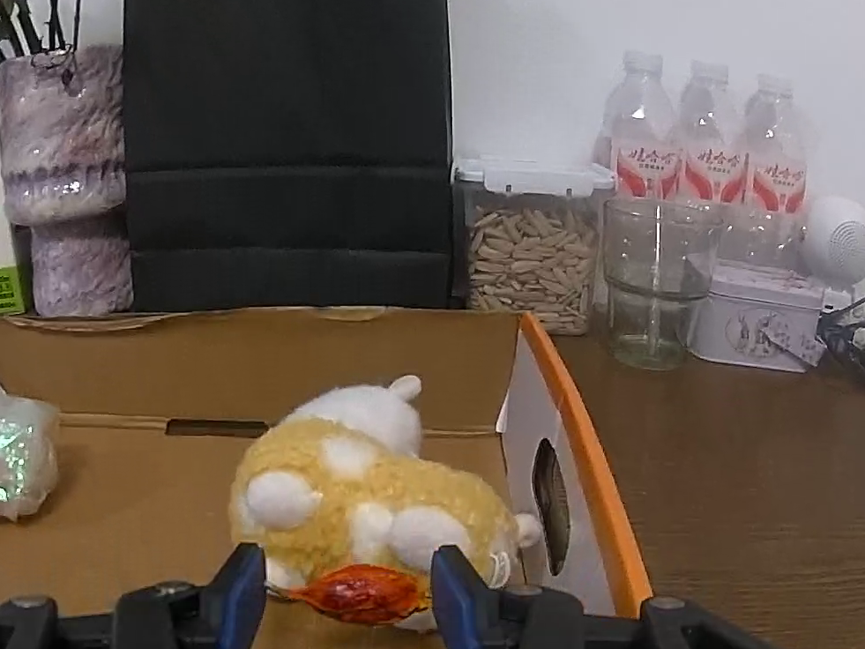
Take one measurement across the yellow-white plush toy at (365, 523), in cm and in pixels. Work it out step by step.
Actual size ≈ 7.0 cm
Endpoints: (281, 594), (438, 463)
Apparent size = √((438 - 281)² + (594 - 463)²) = 204 px
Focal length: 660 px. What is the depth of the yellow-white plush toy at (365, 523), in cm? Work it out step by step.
Distance = focal length × actual size / apparent size = 660 × 7.0 / 204 = 22.6 cm
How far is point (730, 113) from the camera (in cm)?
44.0
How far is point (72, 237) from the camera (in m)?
0.513
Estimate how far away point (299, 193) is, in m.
0.457
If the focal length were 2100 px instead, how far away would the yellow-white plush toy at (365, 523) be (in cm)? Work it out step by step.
Distance = focal length × actual size / apparent size = 2100 × 7.0 / 204 = 72.1 cm
